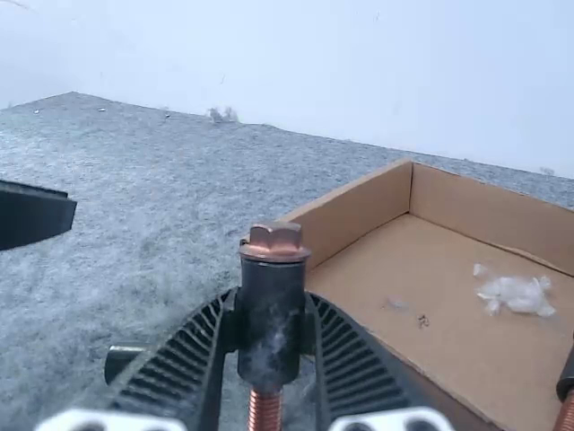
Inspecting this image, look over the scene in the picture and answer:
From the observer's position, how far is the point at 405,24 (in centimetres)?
38.4

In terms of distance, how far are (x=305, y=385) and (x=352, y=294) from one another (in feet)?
0.200

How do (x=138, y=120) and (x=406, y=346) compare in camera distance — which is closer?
(x=406, y=346)

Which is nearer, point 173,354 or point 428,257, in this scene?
point 173,354

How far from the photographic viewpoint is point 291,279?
10.4cm

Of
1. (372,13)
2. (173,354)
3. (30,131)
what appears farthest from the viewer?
(30,131)

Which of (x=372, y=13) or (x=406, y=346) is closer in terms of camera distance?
(x=406, y=346)

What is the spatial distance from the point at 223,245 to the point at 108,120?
35.6 cm

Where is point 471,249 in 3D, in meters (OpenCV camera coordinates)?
(0.110, 0.021, 0.253)

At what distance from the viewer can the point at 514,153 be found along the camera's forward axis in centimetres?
38.6

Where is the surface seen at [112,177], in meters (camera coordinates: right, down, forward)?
(-0.162, -0.034, 0.359)

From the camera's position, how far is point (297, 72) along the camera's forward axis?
0.455m

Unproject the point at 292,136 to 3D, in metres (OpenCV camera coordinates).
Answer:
(-0.003, -0.093, 0.469)

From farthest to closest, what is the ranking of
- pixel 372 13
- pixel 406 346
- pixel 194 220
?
pixel 372 13 → pixel 194 220 → pixel 406 346

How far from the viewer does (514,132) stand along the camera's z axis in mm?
379

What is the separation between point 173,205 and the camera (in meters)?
0.311

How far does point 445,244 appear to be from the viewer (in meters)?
0.257

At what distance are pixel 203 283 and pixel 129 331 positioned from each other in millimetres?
46

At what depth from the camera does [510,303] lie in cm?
20.5

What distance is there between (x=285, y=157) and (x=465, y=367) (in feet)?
0.905

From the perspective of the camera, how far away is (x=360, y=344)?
3.70 inches

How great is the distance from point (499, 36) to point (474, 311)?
26.7 cm

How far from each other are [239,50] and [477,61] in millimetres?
263
